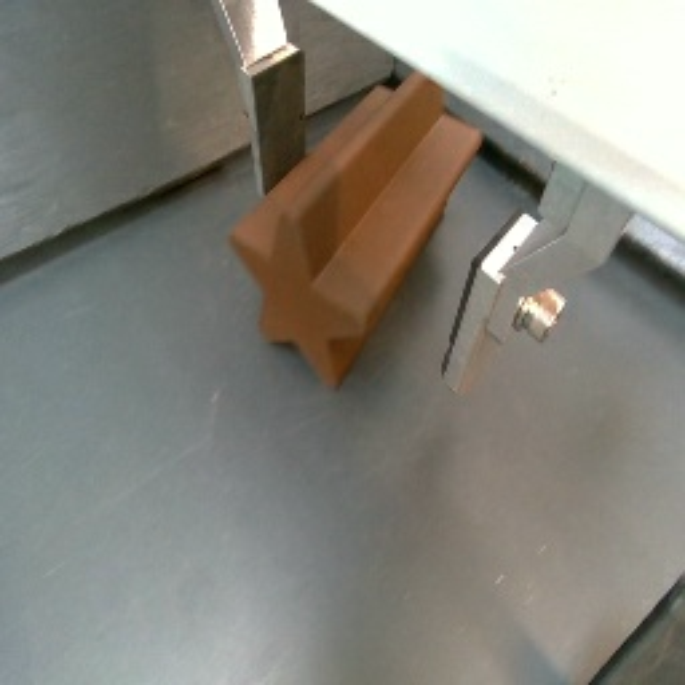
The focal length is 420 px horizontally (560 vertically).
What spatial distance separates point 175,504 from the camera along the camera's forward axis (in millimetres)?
128

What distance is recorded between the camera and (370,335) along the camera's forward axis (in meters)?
0.17

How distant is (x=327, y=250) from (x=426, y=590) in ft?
0.27

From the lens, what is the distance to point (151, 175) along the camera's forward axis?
0.625 feet

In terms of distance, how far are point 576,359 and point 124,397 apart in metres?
0.17

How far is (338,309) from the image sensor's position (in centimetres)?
12.5

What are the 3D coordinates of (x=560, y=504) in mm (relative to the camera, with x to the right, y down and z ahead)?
(73, 38, 133)

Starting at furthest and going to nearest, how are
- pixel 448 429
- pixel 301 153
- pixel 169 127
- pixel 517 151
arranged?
1. pixel 517 151
2. pixel 169 127
3. pixel 301 153
4. pixel 448 429

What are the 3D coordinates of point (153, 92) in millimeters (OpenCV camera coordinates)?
(-82, -87, 189)

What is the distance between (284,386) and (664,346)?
0.503 feet

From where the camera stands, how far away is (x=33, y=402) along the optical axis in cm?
14.3

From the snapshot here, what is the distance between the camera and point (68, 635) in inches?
4.30

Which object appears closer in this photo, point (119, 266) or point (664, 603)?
point (664, 603)

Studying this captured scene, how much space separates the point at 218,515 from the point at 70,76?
151mm

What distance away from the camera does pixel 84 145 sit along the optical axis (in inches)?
6.97

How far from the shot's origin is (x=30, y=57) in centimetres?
16.7

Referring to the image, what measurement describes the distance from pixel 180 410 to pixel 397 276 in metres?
0.08

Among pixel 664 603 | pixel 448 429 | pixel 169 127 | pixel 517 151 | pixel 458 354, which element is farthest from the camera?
pixel 517 151

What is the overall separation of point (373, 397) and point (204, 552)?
67 millimetres

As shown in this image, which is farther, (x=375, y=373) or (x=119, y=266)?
(x=119, y=266)

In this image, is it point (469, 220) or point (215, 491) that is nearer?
point (215, 491)

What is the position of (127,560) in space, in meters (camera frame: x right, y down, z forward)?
(-0.059, 0.046, 0.119)

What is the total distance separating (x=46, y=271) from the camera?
0.17 m
